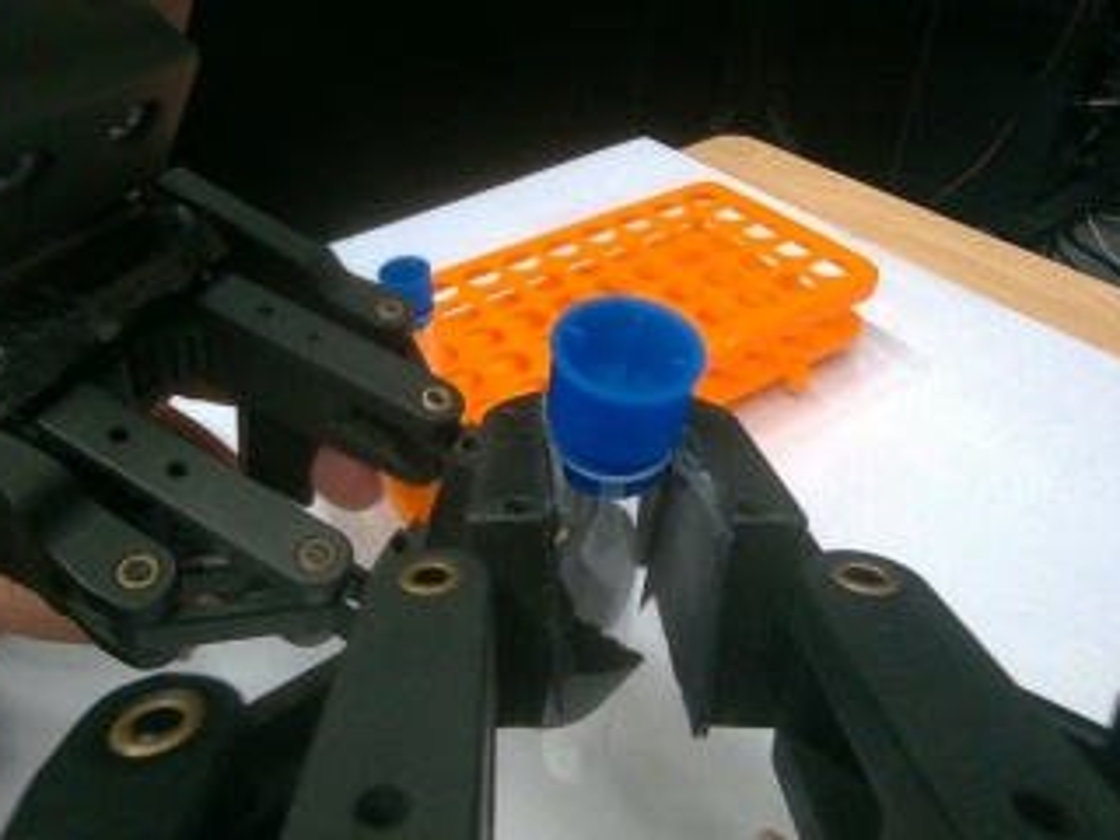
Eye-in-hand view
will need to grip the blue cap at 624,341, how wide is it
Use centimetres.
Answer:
1.3 cm
